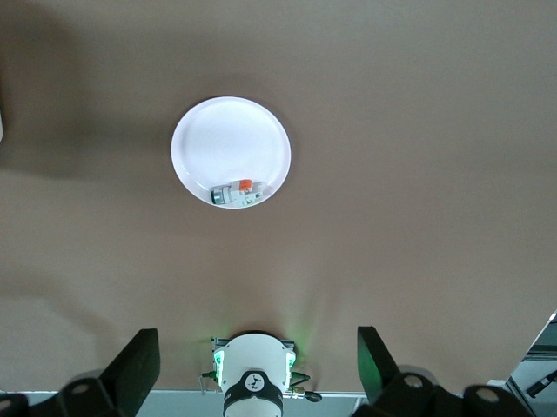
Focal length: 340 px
- How far off is the green cap at (237,192) from the pink plate at (228,148)?
[A] 15.6 centimetres [B] 7.1 centimetres
- B
- Which has the larger distance to the camera, the spot at pixel (296,305) or the spot at pixel (142,132)?
[A] the spot at pixel (142,132) [B] the spot at pixel (296,305)
- B
- Can you measure the spot at pixel (488,214) to the spot at pixel (488,323)?
[A] 134.9 centimetres [B] 14.8 centimetres [C] 30.9 centimetres [D] 64.5 centimetres
- C
- Along the viewing direction, how far away is the green cap at (237,192)?
[A] 225.7 centimetres [B] 86.8 centimetres [C] 53.8 centimetres [D] 140.0 centimetres
- C
- Measured from the camera, is the spot at pixel (262,20) farther than the pink plate at (228,148)?
[A] No [B] Yes
- A
